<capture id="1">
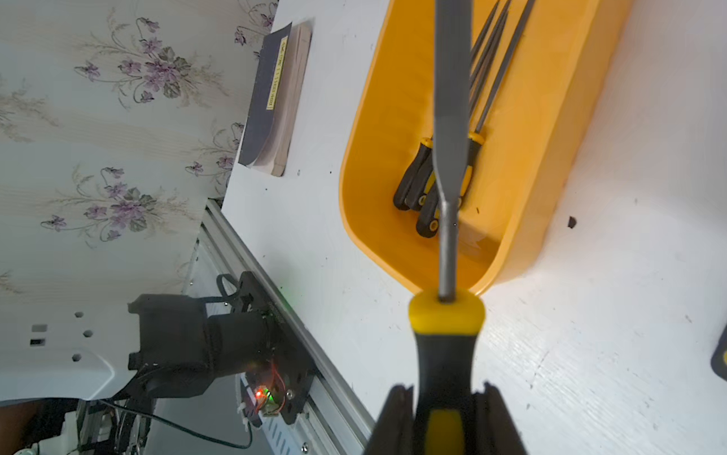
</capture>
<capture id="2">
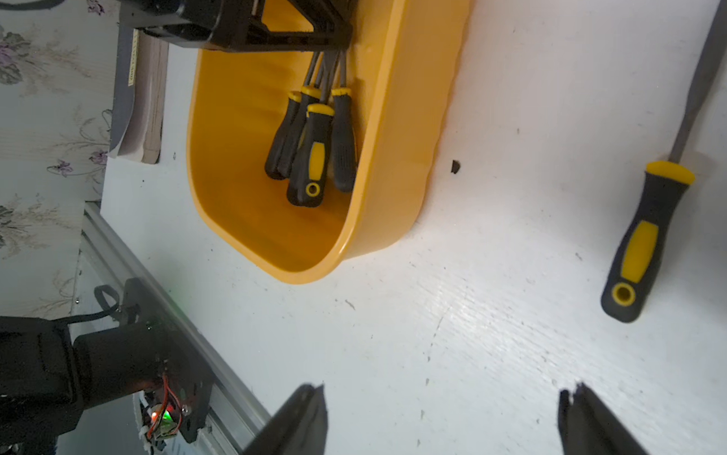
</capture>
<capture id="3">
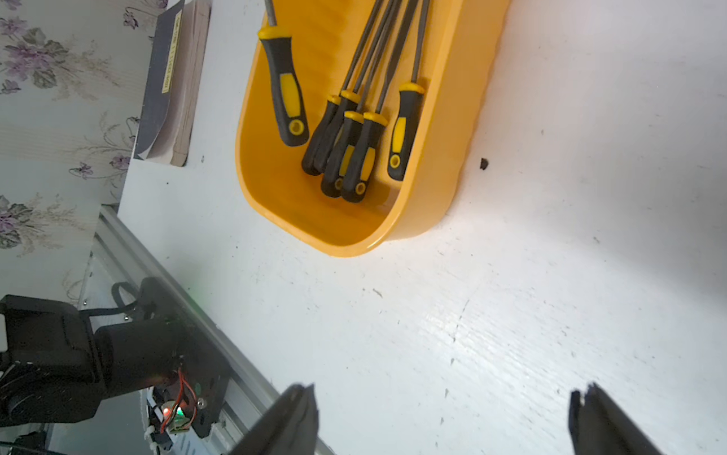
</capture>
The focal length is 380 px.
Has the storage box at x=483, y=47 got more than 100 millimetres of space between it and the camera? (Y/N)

Y.

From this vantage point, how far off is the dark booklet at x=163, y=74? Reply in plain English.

Roughly 493 millimetres.

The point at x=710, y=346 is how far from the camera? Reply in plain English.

About 145 millimetres.

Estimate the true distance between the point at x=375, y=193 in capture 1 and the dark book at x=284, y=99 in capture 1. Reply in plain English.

Looks like 247 millimetres.

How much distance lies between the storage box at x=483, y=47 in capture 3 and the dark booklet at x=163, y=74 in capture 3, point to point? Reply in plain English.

429 millimetres

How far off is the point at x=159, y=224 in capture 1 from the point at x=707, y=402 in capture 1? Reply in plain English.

Around 720 millimetres.

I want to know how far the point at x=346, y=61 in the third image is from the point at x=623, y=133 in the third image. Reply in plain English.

212 millimetres or so.

